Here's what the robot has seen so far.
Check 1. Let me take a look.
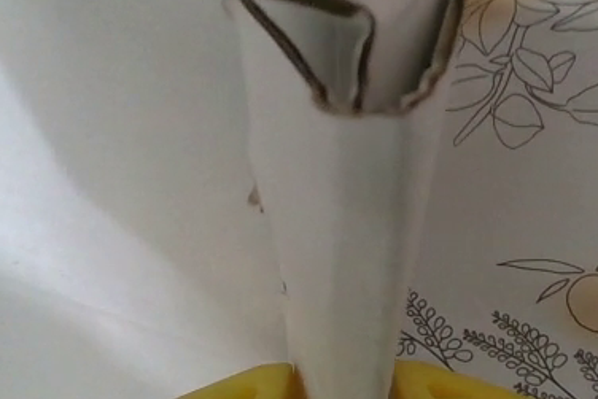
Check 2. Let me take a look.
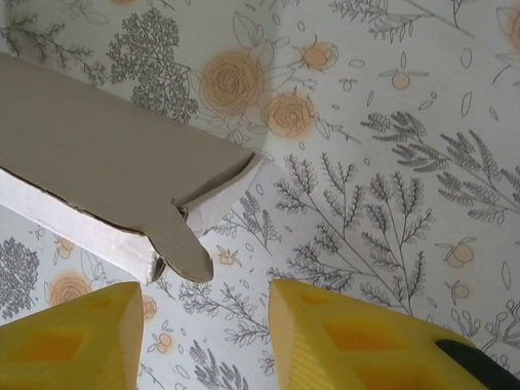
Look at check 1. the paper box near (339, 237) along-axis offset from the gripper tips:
20 millimeters
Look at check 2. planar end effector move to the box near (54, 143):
54 millimeters to the left; 11 millimeters up
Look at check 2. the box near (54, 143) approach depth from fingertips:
65 millimeters
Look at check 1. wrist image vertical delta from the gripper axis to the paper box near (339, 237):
15 millimeters up
